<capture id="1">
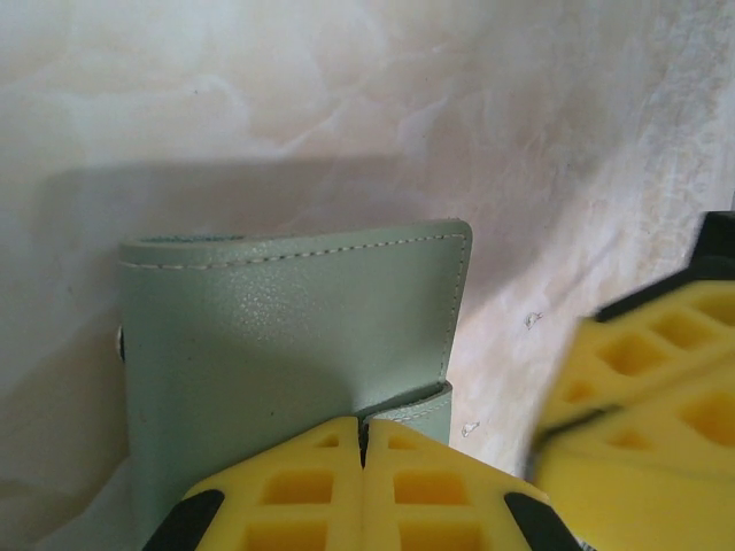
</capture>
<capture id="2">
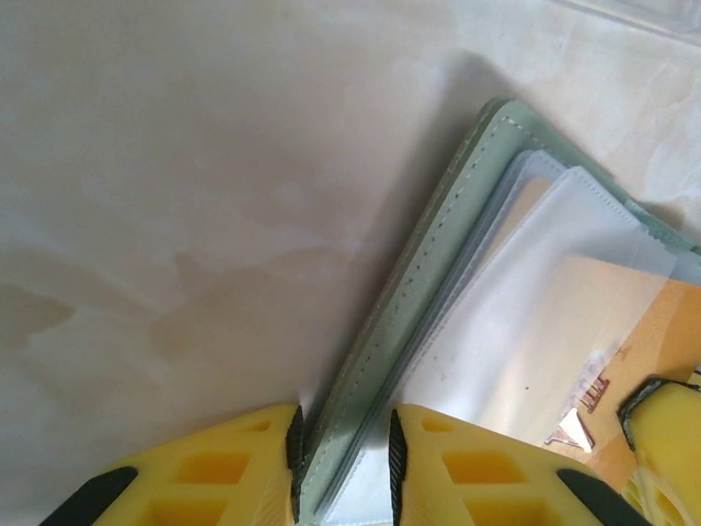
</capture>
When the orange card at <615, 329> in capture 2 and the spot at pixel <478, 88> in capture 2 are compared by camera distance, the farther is the orange card at <615, 329> in capture 2.
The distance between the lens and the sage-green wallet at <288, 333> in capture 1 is 7.5 cm.
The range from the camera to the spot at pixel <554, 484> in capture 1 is 8.0 cm.
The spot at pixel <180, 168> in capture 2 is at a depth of 6.3 cm.
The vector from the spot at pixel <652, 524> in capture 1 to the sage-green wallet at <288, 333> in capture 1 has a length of 6.6 cm.
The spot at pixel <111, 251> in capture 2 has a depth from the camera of 6.3 cm.
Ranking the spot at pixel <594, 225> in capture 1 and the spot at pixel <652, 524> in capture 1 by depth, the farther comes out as the spot at pixel <594, 225> in capture 1.
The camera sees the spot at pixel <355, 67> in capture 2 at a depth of 6.9 cm.
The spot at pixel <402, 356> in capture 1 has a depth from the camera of 9.7 cm.
